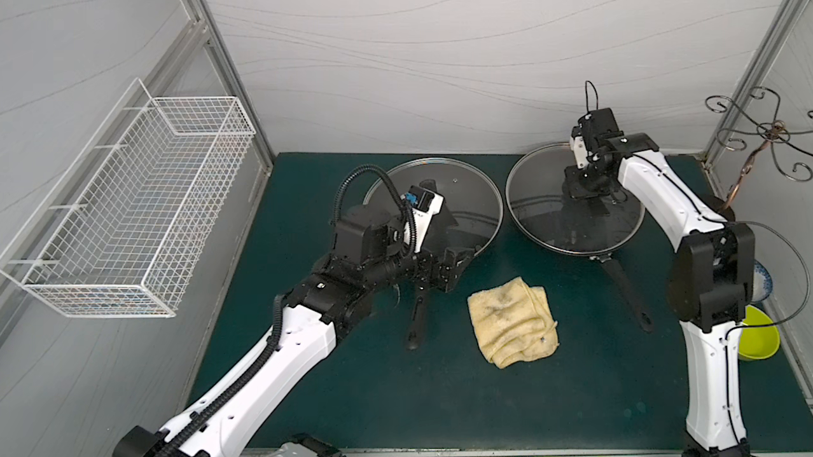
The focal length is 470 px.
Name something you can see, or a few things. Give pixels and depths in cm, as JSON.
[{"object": "yellow cleaning cloth", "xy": [513, 322], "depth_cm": 92.3}, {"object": "black base copper hook stand", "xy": [766, 129], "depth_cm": 84.4}]
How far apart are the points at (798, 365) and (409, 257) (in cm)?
83.2
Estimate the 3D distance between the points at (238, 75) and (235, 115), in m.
0.359
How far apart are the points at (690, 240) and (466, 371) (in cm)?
49.3
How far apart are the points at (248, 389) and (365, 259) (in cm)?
19.6
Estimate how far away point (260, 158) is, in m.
1.230
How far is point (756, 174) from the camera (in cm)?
90.0
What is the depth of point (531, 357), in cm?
89.1
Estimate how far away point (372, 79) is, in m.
1.078
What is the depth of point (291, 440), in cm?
66.1
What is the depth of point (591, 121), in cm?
82.2
